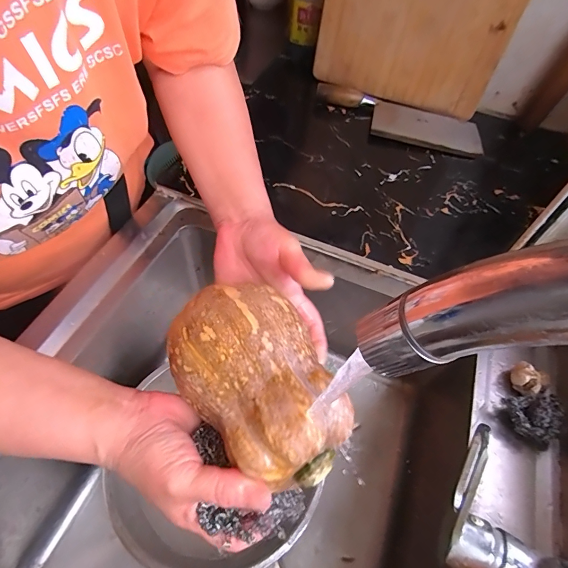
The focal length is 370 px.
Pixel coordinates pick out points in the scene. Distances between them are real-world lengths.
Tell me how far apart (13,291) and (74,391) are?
279mm

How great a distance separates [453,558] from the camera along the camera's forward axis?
259 millimetres

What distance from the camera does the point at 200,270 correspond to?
0.60 meters

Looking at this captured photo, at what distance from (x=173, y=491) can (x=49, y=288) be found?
0.40m

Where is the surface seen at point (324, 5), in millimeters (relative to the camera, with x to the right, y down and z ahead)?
(74, -505, 673)

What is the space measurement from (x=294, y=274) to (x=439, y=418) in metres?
0.38

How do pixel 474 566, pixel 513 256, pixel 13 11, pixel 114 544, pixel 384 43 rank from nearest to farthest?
pixel 513 256 → pixel 13 11 → pixel 474 566 → pixel 114 544 → pixel 384 43

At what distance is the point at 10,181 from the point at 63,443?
0.613ft

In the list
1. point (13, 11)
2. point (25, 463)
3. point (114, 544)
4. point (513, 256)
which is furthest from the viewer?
point (114, 544)

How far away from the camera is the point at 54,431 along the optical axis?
24.2 cm

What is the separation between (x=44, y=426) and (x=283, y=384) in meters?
0.16

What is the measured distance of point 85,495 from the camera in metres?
0.50

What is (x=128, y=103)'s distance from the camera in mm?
311

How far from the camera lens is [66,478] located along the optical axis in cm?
47.1

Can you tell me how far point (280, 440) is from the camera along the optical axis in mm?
215

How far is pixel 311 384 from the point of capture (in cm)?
24.1

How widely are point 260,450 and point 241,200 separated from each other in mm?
216

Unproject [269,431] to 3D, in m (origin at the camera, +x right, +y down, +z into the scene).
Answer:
(-0.008, 0.087, 0.217)

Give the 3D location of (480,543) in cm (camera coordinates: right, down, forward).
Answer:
(13.7, 18.1, 25.9)

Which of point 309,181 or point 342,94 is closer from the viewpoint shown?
point 309,181

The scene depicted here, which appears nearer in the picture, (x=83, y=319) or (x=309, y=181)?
(x=83, y=319)

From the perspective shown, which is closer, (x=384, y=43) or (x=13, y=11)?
(x=13, y=11)

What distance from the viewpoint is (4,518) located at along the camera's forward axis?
39.0 cm
